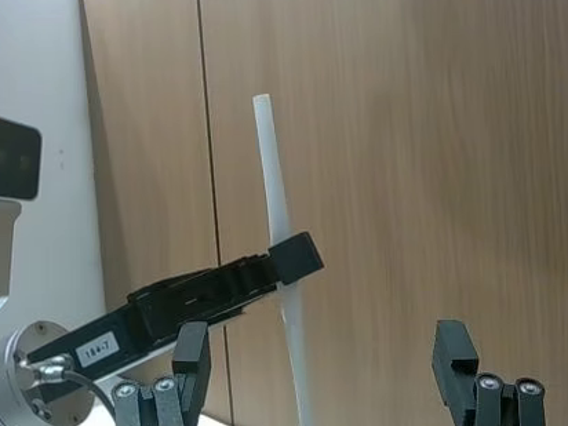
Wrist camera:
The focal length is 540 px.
Seen from the camera, of the spot at column 390, row 66 and the spot at column 59, row 112 the further one is the spot at column 59, row 112.
The z-distance from the camera to the spot at column 468, row 228 is 376 millimeters.
Seen from the camera, of the spot at column 288, row 266 and the spot at column 425, row 404 the further one is the spot at column 425, row 404.
